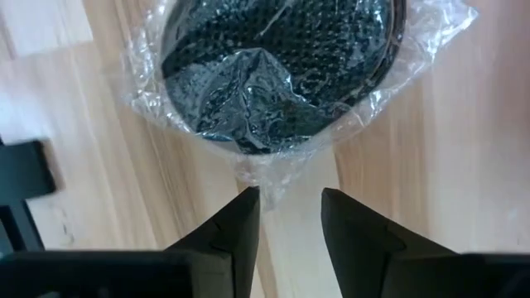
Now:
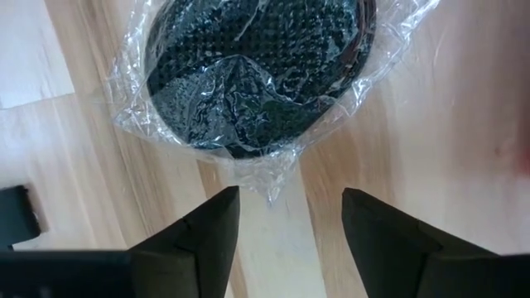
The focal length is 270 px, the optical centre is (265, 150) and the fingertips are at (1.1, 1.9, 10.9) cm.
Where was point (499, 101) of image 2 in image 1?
out of view
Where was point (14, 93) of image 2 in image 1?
[29, 39]
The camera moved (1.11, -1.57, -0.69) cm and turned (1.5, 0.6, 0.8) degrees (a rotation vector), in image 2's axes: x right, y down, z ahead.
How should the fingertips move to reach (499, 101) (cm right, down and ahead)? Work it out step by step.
Same point in image 1: out of view, so can't triangulate
Depth by eye ≈ 11.1 cm
Right of the camera ≈ 9.8 cm
Down from the camera ≈ -2.0 cm
Offset = (right, down, depth) - fingertips = (9.8, -2.0, 11.1) - (1.1, 1.9, 10.9) = (8.7, -3.9, 0.2) cm
Between the fingers? no
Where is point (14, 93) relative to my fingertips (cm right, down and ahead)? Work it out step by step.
Same point in image 1: (29, 39)
Lens distortion: small
Without the rotation = (29, 39) rotated by (-1.5, -0.6, -0.8) degrees = (25, 50)
Shift in y = 50 - 93 = -43 px
Pixels from centre = 50 - 150 = -100 px
Depth = (focal length · move down - pixels from centre · move ahead) / shift = (270 · (-1.57) - (-100) · (-0.69)) / (-43) = (-423.9 - 69) / (-43) = -492.9 / (-43) = 11.5 cm
Right of the camera = (x - centre x) · depth / focal length = (14 - 265) · 11.5 / 270 = -10.7 cm
Down from the camera = (y - centre y) · depth / focal length = (93 - 150) · 11.5 / 270 = -2.4 cm
Offset = (right, down, depth) - fingertips = (-10.7, -2.4, 11.5) - (1.1, 1.9, 10.9) = (-11.8, -4.3, 0.6) cm
Between the fingers? no
